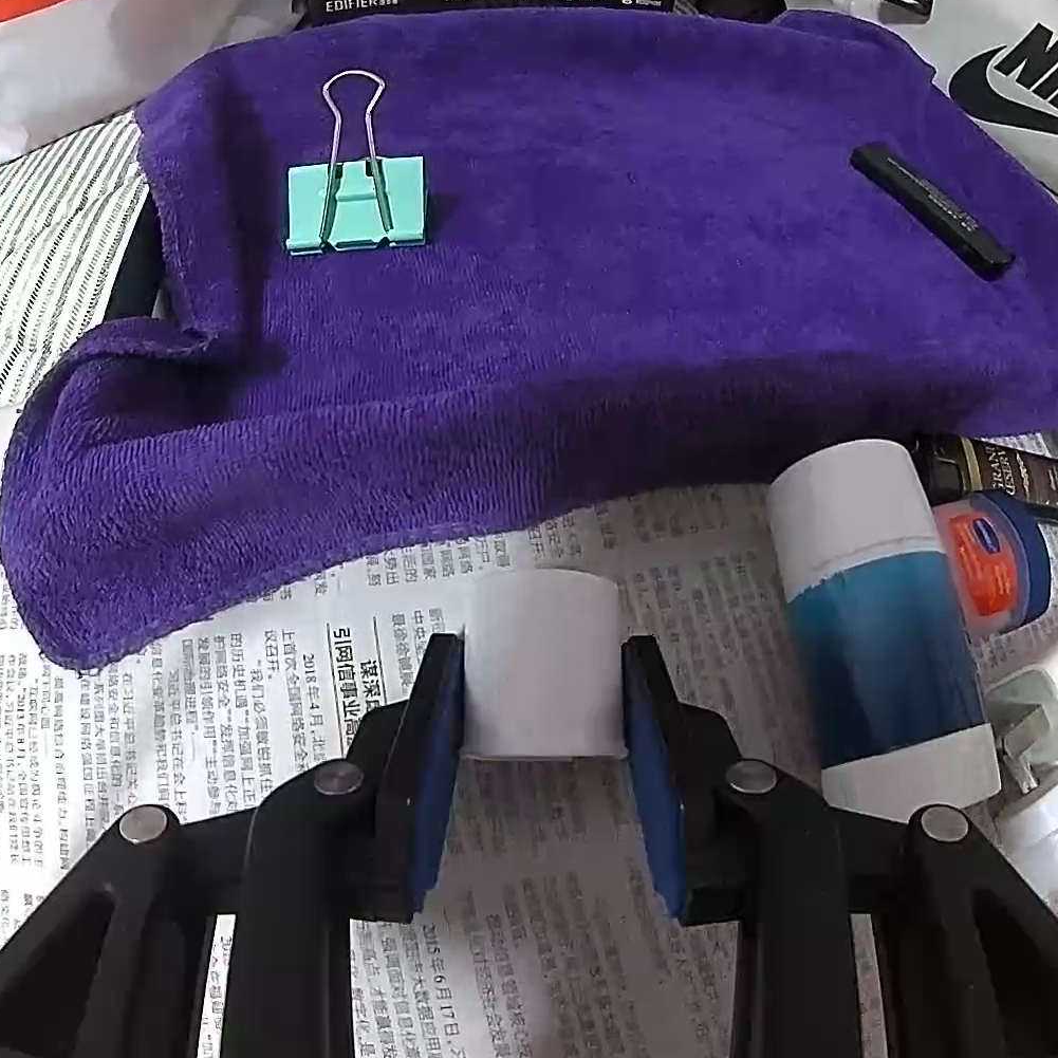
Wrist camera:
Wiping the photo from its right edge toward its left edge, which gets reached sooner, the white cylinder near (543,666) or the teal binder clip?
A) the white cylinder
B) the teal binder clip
A
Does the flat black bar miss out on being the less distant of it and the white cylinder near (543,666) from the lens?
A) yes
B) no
A
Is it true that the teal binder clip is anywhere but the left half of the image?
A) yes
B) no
B
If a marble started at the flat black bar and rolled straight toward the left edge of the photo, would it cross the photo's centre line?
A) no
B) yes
B
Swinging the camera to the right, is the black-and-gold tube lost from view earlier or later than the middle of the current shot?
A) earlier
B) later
B
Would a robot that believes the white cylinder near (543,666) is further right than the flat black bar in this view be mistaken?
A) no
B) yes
B
